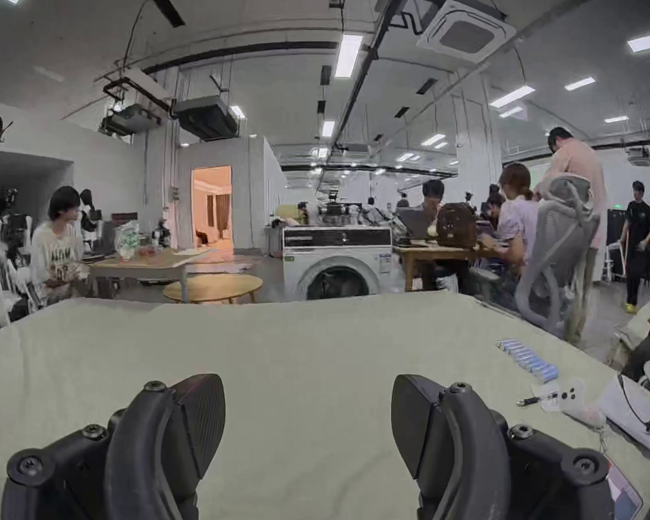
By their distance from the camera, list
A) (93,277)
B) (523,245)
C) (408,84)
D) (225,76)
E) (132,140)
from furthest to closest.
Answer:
(408,84) → (225,76) → (132,140) → (93,277) → (523,245)

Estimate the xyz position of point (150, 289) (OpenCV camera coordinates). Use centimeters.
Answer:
(-262.4, 43.1, 312.8)

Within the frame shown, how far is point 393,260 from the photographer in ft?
4.540

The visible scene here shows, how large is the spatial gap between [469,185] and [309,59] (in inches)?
205.04

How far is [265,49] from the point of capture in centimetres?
286.4

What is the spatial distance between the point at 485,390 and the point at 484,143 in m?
7.061

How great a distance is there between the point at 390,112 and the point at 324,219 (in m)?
7.444

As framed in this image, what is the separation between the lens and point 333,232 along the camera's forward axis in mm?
1284

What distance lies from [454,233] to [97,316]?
1777 mm

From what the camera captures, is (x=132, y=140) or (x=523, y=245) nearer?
(x=523, y=245)

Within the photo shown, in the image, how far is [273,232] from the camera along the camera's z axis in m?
6.183

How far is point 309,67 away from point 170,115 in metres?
3.815

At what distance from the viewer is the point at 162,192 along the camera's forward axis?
4912mm

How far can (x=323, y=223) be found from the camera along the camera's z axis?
253.1 cm

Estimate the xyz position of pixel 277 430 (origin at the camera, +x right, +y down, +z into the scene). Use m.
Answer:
(-0.069, 0.265, 0.324)

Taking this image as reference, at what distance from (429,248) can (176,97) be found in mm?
6513

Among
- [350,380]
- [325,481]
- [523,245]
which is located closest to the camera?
[325,481]

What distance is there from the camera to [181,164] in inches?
216.28

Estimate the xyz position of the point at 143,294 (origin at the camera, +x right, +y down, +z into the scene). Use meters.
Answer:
(-2.503, 0.468, 2.816)

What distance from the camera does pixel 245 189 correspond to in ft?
19.222

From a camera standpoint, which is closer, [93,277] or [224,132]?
[93,277]

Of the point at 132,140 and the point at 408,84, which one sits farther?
the point at 408,84

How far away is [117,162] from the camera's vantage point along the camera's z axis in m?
3.989
